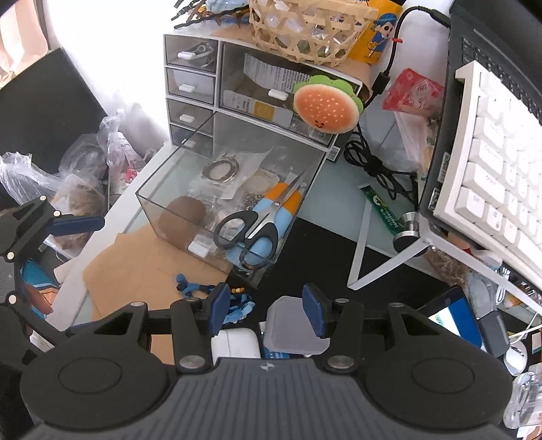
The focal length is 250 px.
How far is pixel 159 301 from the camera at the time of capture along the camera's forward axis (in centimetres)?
25.0

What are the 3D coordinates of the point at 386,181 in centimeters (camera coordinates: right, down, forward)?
(20.1, -8.0, 39.1)

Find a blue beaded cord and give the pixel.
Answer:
[236, 306]

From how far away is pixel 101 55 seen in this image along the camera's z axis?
0.400m

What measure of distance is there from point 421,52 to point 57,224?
46.9 cm

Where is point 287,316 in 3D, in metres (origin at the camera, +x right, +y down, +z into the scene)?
(0.017, 0.078, 0.213)

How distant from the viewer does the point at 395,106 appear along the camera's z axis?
20.8 cm

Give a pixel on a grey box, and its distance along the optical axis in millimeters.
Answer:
[291, 325], 210 millimeters

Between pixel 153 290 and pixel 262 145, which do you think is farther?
pixel 262 145

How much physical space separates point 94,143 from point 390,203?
2.331ft

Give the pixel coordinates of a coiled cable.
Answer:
[372,162]

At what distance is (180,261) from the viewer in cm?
27.7

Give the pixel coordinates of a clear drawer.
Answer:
(162, 189)

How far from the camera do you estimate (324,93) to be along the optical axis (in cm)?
19.0

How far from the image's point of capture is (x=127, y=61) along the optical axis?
16.15 inches

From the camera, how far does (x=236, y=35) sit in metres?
0.206

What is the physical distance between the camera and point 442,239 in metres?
0.161

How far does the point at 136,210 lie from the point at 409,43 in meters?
0.437

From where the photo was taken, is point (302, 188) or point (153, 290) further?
point (302, 188)

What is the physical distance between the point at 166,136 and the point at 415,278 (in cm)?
62.8

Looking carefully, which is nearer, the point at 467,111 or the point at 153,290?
the point at 467,111
